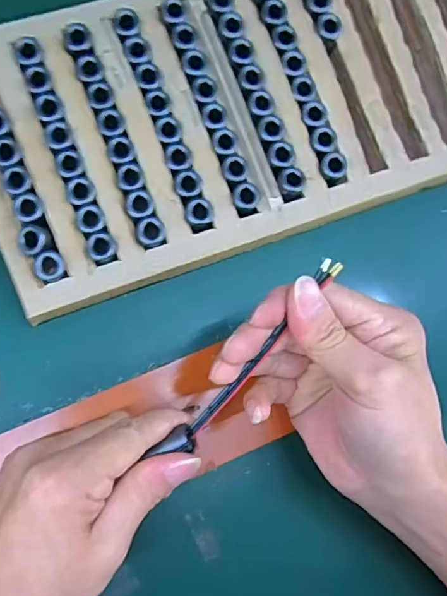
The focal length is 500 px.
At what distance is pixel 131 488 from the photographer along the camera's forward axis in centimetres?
23.4

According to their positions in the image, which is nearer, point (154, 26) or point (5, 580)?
point (5, 580)

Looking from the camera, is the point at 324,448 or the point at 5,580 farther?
the point at 324,448

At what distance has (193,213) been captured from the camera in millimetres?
313

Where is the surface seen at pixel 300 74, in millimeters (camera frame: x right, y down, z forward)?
(46, -137, 351)

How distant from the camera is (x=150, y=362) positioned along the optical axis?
12.37 inches

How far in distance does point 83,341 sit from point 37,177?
0.327ft

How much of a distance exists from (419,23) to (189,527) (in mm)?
375

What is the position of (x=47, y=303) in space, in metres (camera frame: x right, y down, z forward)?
(-0.104, 0.005, 0.288)

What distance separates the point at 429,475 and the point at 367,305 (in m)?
0.09

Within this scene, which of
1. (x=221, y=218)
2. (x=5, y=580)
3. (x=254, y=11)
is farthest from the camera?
(x=254, y=11)

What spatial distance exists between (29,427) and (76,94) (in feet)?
0.66

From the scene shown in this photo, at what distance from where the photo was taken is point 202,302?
0.33 m

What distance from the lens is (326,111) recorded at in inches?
13.75

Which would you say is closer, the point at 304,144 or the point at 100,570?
the point at 100,570

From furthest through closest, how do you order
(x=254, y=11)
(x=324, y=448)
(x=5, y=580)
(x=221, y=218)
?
(x=254, y=11), (x=221, y=218), (x=324, y=448), (x=5, y=580)

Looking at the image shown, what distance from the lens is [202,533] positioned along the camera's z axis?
0.30 meters

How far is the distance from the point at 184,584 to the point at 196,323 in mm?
167

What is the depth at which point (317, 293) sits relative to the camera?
25.2 cm

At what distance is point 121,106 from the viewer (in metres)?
0.32

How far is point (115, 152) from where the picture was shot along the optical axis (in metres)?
0.31

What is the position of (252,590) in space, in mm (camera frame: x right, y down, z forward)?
(19, 191, 301)

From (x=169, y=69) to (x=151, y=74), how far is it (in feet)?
0.04
